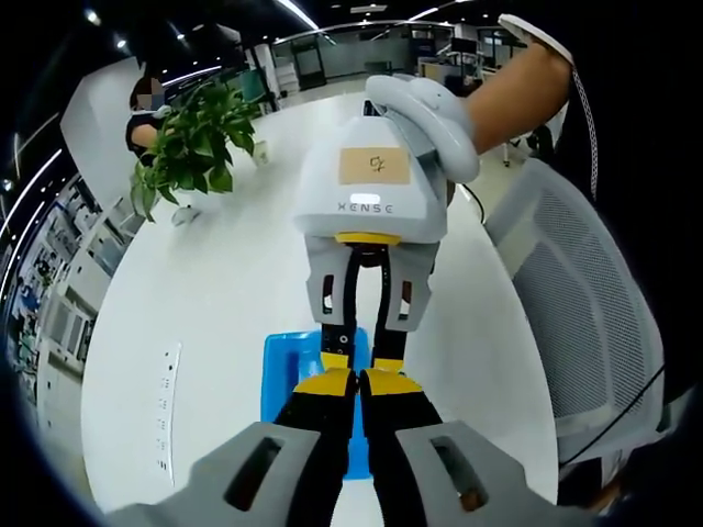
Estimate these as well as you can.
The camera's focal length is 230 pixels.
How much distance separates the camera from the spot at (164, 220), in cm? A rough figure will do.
about 64 cm
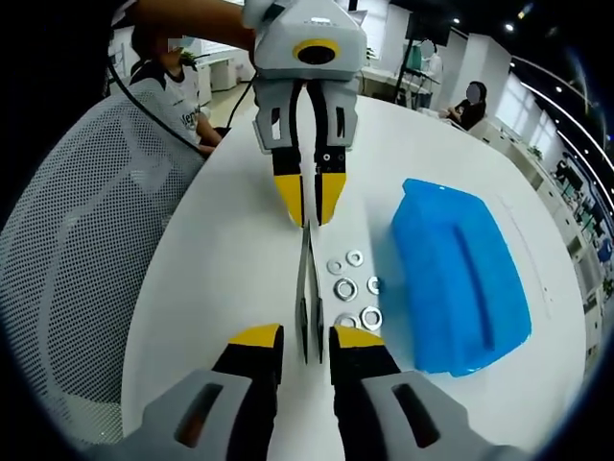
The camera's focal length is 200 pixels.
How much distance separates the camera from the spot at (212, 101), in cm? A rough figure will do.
about 257 cm
